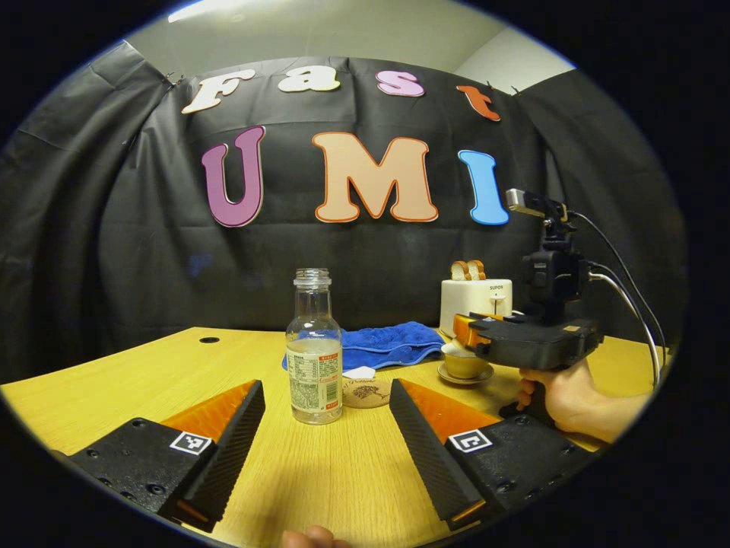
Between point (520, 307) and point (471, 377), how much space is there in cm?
45.5

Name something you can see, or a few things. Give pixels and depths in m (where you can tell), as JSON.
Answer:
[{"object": "cup", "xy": [456, 348]}, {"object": "desk", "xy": [159, 374], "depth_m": 0.286}]

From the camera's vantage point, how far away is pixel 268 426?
8.53 inches

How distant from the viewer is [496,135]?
70.2cm

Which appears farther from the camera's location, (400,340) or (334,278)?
(334,278)

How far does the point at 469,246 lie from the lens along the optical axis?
0.674 m

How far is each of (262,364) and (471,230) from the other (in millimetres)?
673

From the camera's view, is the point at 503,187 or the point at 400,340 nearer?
the point at 400,340

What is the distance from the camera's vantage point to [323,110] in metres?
0.616

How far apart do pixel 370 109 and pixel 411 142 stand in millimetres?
195

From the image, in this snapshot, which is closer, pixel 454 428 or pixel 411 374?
pixel 454 428

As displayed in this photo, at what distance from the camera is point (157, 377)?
271 millimetres

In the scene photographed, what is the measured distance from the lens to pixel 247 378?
1.134 ft

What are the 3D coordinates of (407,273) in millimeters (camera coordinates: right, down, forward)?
(119, -1, 675)

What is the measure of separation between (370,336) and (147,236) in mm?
759

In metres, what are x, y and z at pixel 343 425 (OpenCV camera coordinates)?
(-0.017, 0.203, 0.235)

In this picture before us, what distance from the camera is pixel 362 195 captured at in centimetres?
63.0

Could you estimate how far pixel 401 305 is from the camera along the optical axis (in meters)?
0.681
